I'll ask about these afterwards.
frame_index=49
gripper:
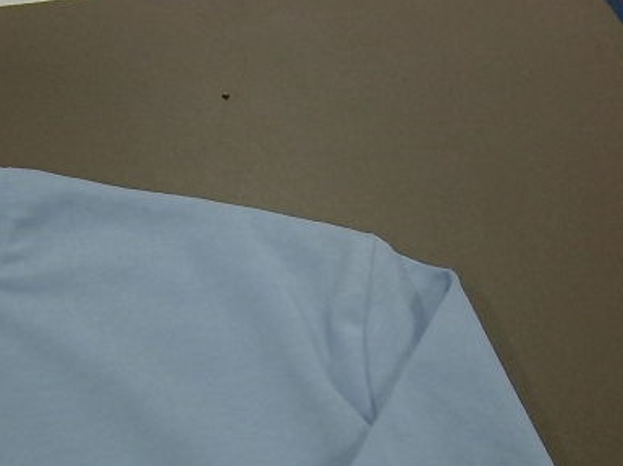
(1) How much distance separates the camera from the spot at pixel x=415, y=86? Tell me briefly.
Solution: Estimated at 360 mm.
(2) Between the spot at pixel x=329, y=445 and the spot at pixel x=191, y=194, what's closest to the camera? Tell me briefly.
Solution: The spot at pixel x=329, y=445 is closest.
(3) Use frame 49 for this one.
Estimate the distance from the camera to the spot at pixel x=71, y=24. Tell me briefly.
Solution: 354 mm or so.
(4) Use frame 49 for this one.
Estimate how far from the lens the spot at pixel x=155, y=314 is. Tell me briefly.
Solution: About 267 mm from the camera.
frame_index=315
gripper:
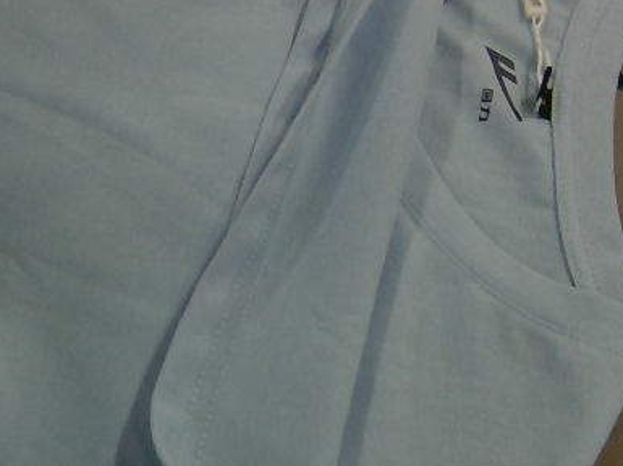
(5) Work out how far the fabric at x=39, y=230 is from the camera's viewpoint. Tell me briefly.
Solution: 233 mm.
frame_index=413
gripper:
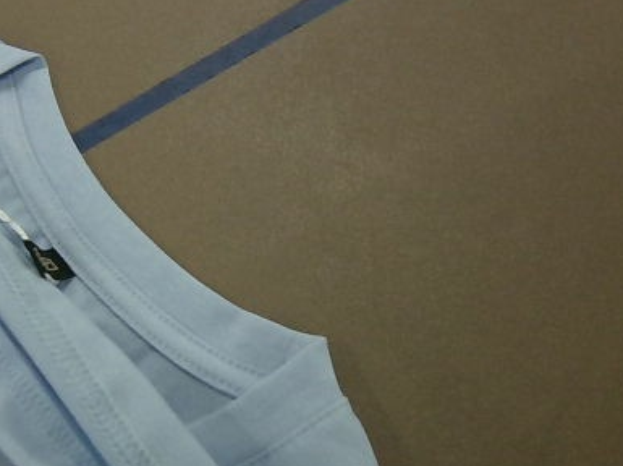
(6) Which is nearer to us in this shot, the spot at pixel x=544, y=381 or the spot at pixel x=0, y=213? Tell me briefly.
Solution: It looks like the spot at pixel x=544, y=381 is nearer.
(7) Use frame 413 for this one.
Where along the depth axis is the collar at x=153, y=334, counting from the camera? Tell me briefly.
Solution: Roughly 221 mm.
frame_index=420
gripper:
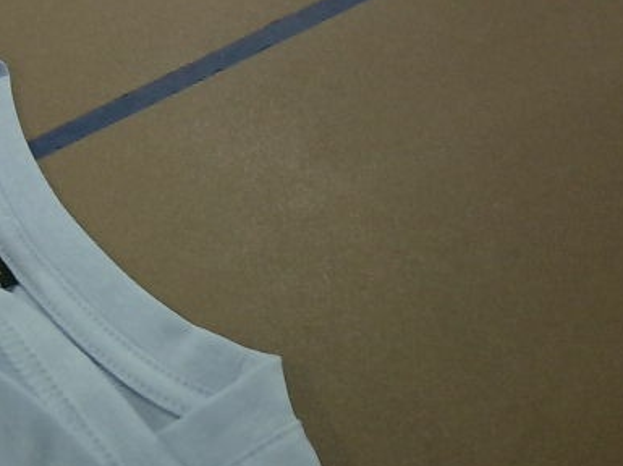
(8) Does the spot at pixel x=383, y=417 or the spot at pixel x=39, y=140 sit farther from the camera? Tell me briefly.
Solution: the spot at pixel x=39, y=140
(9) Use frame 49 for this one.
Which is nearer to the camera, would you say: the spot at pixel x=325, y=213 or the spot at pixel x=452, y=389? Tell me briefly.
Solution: The spot at pixel x=452, y=389 is in front.
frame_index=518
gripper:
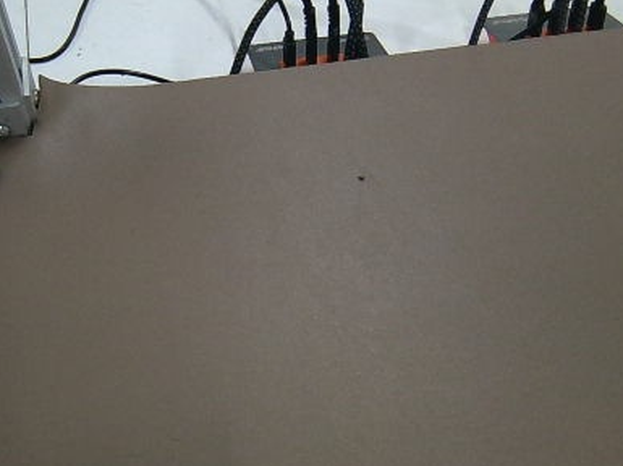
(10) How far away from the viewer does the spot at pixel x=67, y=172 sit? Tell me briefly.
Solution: It's roughly 360 mm from the lens.
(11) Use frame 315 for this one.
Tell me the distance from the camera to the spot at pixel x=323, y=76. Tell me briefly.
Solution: Maybe 284 mm.
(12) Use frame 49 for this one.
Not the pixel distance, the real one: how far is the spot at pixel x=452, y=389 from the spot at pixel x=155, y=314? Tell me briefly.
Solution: They're about 109 mm apart.
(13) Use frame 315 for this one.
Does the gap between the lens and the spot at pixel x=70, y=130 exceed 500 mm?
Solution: No.
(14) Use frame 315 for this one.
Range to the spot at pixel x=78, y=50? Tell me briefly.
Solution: The spot at pixel x=78, y=50 sits about 269 mm away.
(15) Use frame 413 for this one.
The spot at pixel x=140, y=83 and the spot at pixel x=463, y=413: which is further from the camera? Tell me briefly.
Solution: That's the spot at pixel x=140, y=83.
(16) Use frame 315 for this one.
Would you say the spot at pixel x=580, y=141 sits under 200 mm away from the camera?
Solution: No.
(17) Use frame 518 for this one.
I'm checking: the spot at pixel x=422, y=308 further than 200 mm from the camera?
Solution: Yes.
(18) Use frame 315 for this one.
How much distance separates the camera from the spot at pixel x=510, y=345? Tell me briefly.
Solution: Somewhere near 245 mm.
